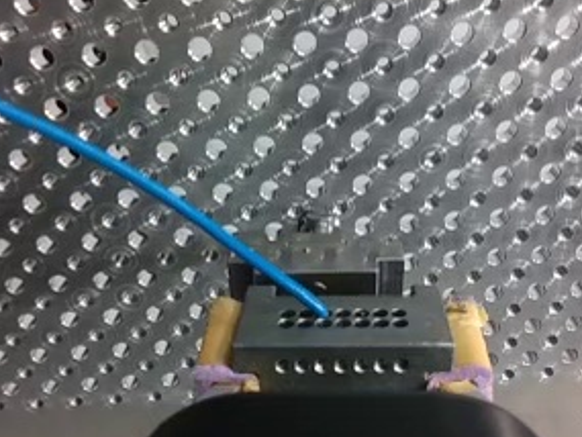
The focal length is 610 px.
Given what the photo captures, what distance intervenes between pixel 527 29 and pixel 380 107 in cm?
6.4

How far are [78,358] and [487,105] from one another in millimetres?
227

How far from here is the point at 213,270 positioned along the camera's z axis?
0.941 ft

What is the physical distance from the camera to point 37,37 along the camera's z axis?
9.59 inches

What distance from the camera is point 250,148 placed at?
0.260 metres

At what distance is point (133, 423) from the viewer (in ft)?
1.079

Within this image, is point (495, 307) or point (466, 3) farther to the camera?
point (495, 307)

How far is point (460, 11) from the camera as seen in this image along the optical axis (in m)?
0.233

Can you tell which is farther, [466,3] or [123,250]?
[123,250]

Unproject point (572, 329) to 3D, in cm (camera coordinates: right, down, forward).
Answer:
(14.1, 5.6, 29.7)

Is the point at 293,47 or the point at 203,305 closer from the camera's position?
the point at 293,47

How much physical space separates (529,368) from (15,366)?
259 mm

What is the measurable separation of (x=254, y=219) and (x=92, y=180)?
7.0 cm

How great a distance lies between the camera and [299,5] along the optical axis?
234mm

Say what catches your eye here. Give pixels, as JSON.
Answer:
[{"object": "connector", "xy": [337, 346]}]

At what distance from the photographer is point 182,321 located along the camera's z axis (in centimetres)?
30.0

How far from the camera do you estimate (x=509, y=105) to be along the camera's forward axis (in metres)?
0.248

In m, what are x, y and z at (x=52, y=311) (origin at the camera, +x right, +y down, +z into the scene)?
(-0.112, 0.044, 0.300)
